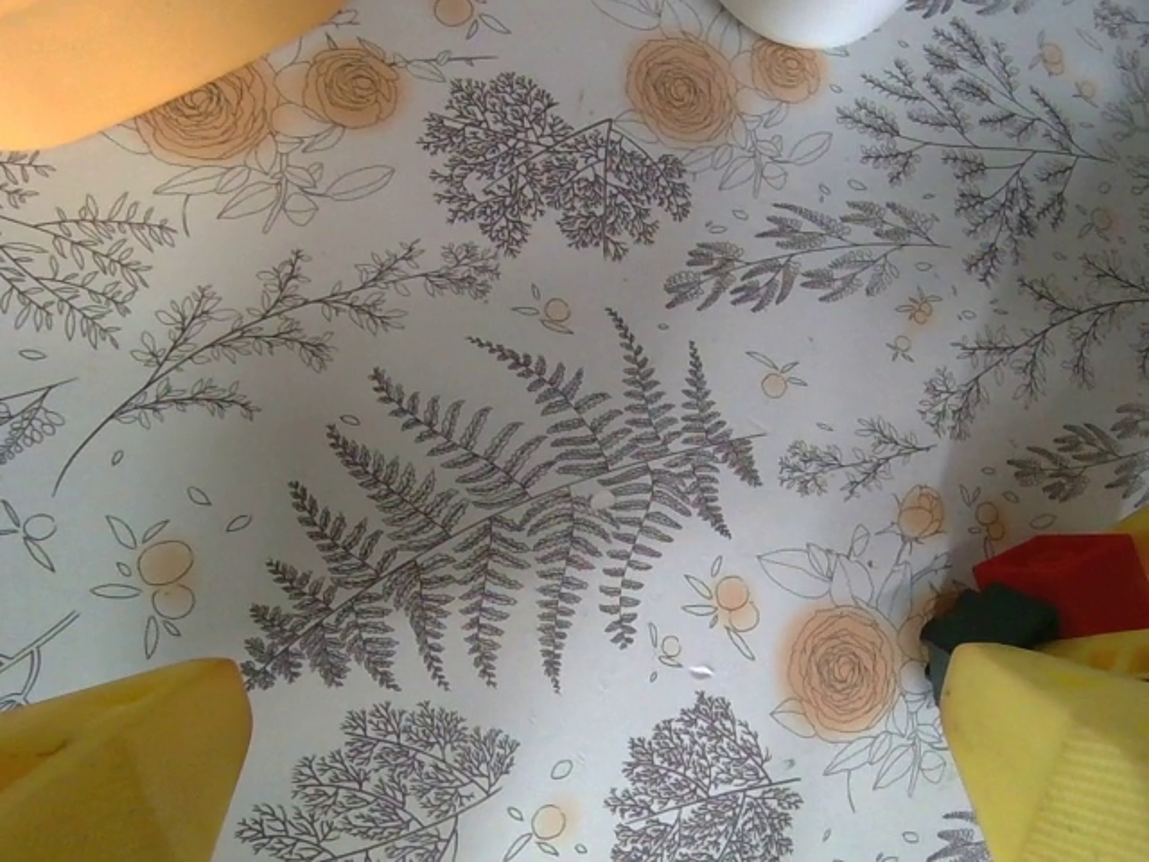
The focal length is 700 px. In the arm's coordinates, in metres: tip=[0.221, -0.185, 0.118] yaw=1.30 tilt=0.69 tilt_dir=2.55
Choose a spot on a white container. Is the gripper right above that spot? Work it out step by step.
White container: at (844, 27)
Spot straight below the gripper: (496, 628)
Gap right in the picture ≈ 0.108 m
Gap up in the picture ≈ 0.188 m
Picture right, in the arm's axes = (cos(yaw), sin(yaw)) = (cos(1.30), sin(1.30)) = (0.267, 0.964)
Picture up, in the arm's axes = (-sin(yaw), cos(yaw)) = (-0.964, 0.267)
Move = gap right · picture right + gap up · picture up = 0.108 · (0.267, 0.964) + 0.188 · (-0.964, 0.267) = (-0.152, 0.154) m
Goal = tip + move = (0.221, -0.185) + (-0.152, 0.154) = (0.069, -0.031) m
Length of the move = √((-0.152)² + 0.154²) = 0.216 m
Lined up (within 0.02 m)? 0.216 ≥ 0.02, so no
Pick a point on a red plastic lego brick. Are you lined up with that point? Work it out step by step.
Red plastic lego brick: at (1090, 575)
Spot straight below the gripper: (496, 628)
Gap right in the picture ≈ 0.171 m
Gap up in the picture ≈ 0.012 m
Picture right, in the arm's axes = (cos(yaw), sin(yaw)) = (cos(1.30), sin(1.30)) = (0.267, 0.964)
Picture up, in the arm's axes = (-sin(yaw), cos(yaw)) = (-0.964, 0.267)
Move = gap right · picture right + gap up · picture up = 0.171 · (0.267, 0.964) + 0.012 · (-0.964, 0.267) = (0.034, 0.168) m
Goal = tip + move = (0.221, -0.185) + (0.034, 0.168) = (0.255, -0.017) m
Length of the move = √(0.034² + 0.168²) = 0.171 m
Lined up (within 0.02 m)? 0.171 ≥ 0.02, so no
